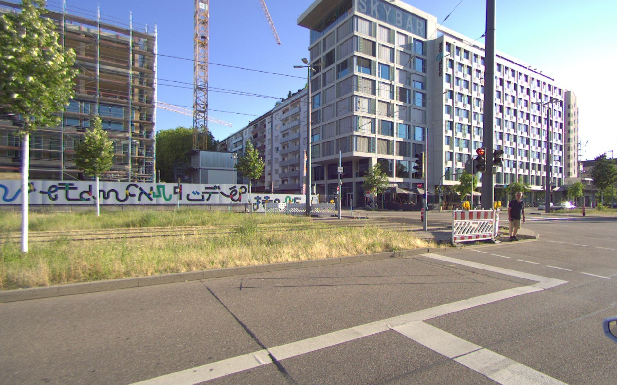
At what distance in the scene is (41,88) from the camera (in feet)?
20.6

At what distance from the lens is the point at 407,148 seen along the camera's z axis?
5706 centimetres

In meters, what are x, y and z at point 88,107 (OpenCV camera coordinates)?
(-25.42, -9.63, 36.19)

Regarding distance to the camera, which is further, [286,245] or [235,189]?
[235,189]

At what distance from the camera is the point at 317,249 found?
758 cm

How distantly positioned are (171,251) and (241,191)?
89.6ft

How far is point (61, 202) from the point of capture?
28372 millimetres

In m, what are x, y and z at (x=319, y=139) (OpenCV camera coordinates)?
(1.52, -9.90, 58.28)

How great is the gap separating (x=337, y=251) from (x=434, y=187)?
49.9m

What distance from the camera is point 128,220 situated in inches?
599

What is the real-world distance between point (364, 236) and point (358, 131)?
43.4m

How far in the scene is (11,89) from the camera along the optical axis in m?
6.76

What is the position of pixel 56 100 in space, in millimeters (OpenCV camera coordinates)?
(-5580, -1999, 6945)

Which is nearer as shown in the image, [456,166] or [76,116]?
[76,116]

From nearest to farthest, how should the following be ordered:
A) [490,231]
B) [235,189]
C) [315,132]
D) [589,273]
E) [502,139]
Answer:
[589,273], [490,231], [235,189], [315,132], [502,139]

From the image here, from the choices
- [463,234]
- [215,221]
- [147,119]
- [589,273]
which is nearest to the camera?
[589,273]

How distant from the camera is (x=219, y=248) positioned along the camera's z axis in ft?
24.1

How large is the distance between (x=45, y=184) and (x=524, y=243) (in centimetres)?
3513

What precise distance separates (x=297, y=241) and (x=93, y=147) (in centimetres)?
1728

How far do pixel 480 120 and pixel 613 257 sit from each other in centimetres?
552

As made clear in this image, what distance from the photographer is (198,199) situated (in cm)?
3288

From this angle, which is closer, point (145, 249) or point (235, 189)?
point (145, 249)

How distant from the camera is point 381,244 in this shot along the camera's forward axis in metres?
8.68
